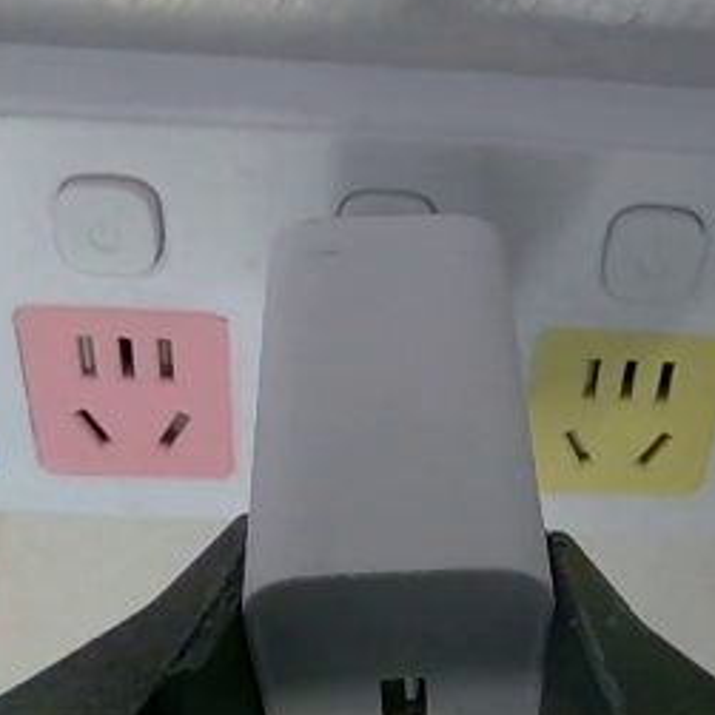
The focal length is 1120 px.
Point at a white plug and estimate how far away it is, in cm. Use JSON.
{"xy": [400, 596], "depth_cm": 11.2}
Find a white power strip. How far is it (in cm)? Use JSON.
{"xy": [84, 197], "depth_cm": 16.2}
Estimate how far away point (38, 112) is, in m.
0.157
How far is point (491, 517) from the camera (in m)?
0.114
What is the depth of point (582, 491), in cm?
20.1
